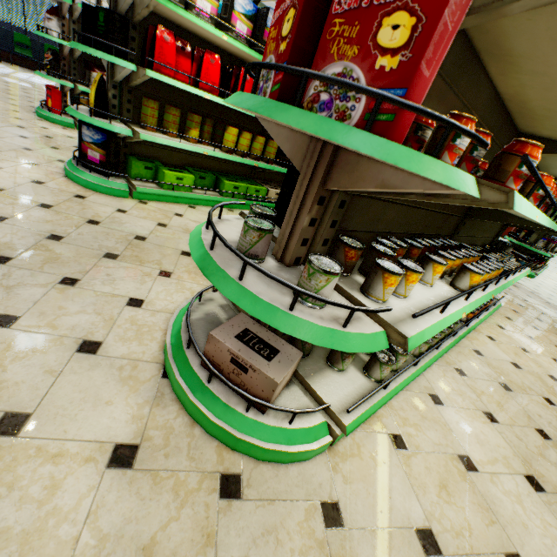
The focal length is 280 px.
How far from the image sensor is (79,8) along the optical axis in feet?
15.0

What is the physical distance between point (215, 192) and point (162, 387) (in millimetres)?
3382

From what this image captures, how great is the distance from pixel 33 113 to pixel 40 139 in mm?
2030

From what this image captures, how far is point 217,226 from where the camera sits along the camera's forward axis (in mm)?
1460

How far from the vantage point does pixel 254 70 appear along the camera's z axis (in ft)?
13.0

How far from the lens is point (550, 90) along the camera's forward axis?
4.70 feet

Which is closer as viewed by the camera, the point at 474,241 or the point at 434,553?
the point at 434,553

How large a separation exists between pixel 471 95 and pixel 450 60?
395 millimetres

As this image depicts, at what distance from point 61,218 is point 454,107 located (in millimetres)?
3045

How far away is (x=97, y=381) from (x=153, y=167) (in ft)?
10.1

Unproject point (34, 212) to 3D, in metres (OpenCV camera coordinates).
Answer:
(-2.10, -0.56, 2.39)

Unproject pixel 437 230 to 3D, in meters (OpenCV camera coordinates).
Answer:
(1.37, -0.42, 2.40)

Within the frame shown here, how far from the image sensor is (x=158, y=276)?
7.20ft

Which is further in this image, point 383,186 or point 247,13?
point 247,13

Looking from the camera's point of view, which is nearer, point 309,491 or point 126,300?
point 309,491

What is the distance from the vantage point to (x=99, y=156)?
3174mm

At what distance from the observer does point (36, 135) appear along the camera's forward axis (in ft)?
14.0

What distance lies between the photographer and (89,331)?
1547mm

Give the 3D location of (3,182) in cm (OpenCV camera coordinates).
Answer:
(-264, -92, 267)

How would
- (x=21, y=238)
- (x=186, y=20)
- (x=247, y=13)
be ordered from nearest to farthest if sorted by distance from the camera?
(x=21, y=238), (x=186, y=20), (x=247, y=13)

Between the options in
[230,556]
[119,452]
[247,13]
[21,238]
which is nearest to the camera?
[230,556]

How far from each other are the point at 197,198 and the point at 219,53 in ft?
6.09

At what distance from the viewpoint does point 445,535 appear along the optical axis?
1238 mm
